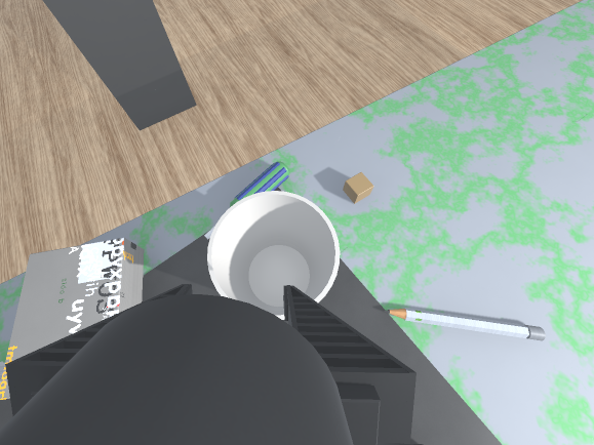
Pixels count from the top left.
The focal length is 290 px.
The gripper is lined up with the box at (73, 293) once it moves 15 cm left and 4 cm down.
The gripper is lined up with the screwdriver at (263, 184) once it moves 1 cm right and 5 cm up.
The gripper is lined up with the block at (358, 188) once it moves 10 cm right and 4 cm up.
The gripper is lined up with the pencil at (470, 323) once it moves 18 cm right and 6 cm down.
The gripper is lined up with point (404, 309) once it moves 13 cm right and 6 cm down.
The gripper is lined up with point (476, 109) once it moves 26 cm right and 13 cm up.
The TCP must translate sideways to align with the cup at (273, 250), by 2 cm right.
